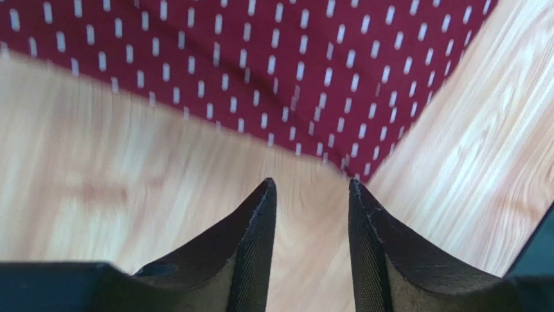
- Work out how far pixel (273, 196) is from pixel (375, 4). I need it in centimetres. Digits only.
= 13.5
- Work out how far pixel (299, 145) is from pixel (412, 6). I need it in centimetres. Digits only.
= 10.0
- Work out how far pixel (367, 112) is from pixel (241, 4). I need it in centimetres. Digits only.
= 9.2
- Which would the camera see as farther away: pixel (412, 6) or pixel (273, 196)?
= pixel (412, 6)
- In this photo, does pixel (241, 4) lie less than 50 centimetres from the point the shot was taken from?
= Yep
